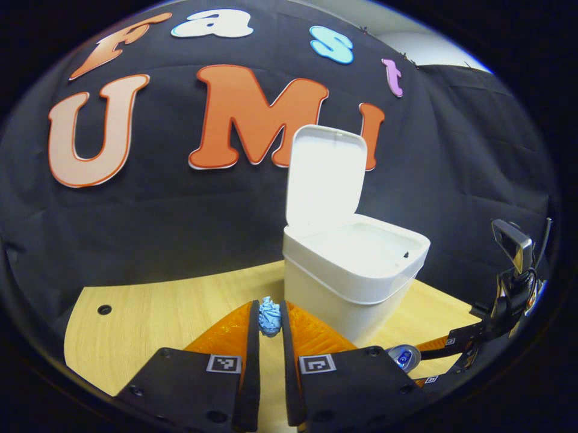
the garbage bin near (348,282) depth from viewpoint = 0.21 m
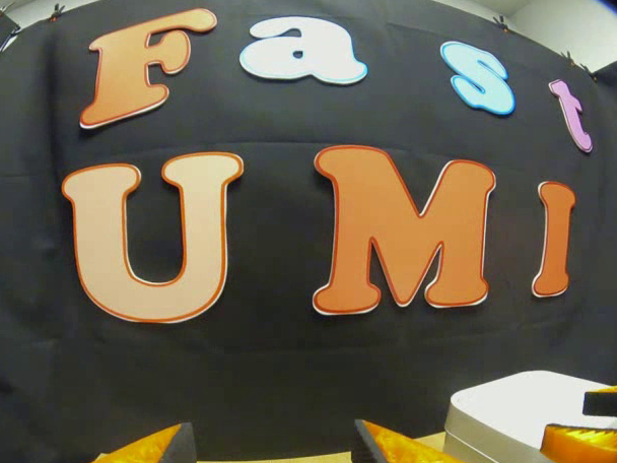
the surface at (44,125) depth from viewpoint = 0.44 m
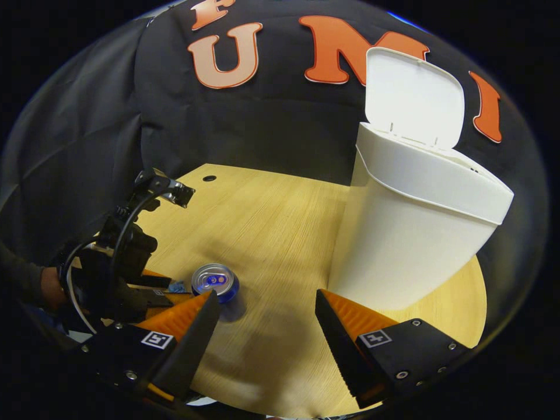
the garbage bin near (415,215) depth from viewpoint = 0.13 m
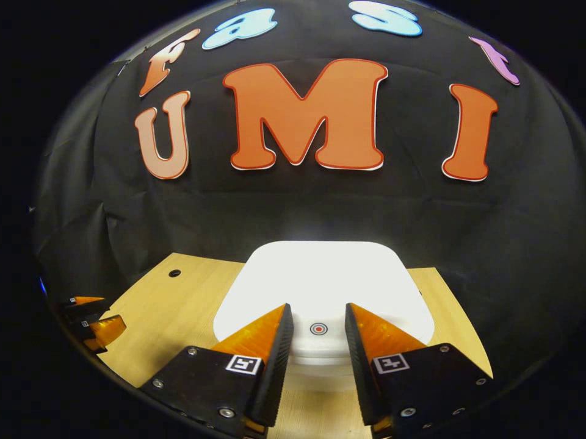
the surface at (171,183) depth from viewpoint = 0.53 m
